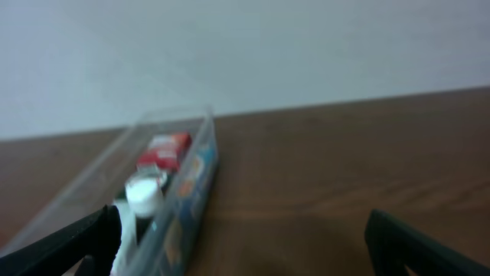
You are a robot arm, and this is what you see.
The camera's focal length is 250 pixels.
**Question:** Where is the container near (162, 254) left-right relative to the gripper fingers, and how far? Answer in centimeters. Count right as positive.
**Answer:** -7.2

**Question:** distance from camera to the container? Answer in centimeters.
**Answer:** 22.2

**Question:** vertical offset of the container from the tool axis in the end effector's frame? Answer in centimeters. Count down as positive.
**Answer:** 11.7

